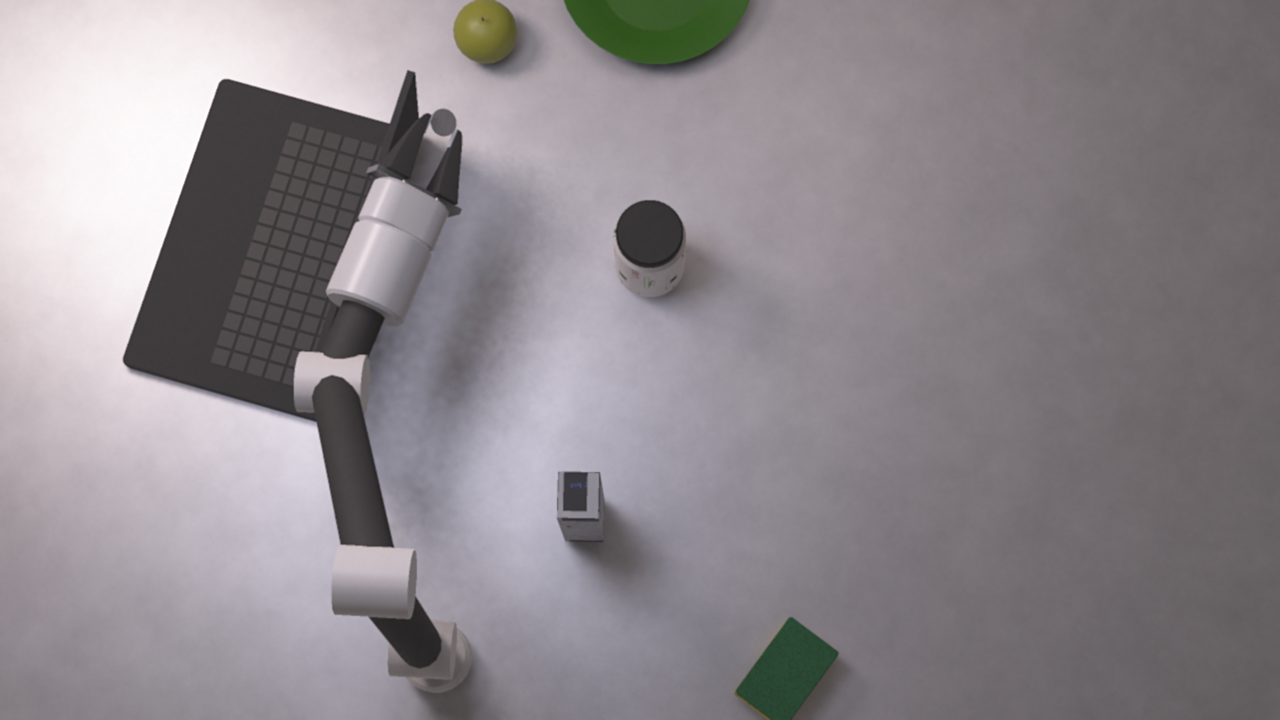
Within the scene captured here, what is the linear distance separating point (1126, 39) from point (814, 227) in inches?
15.20

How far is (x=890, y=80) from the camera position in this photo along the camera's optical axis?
209.4 cm

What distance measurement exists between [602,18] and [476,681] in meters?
0.69

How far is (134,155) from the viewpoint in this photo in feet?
6.83

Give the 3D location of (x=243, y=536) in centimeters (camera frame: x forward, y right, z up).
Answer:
(200.1, -39.4, -17.5)

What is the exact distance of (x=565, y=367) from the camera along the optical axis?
2034 millimetres

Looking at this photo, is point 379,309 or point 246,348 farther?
point 246,348

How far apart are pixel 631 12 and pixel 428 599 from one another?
0.64 m

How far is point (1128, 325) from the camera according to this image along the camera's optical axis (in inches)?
80.31

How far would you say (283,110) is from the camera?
2.08 m

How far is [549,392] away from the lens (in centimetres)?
202.9

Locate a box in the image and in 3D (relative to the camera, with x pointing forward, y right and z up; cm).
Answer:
(580, 506), at (182.3, -5.4, -13.2)

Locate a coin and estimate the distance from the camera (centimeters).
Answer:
[443,122], 179.3 centimeters

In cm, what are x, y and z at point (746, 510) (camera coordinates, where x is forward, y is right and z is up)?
(200.4, 10.6, -15.0)

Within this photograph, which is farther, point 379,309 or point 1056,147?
point 1056,147

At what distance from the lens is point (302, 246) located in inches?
80.63

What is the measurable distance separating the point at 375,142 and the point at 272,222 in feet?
0.44

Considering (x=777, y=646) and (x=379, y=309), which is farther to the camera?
(x=777, y=646)

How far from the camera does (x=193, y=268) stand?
2045 mm
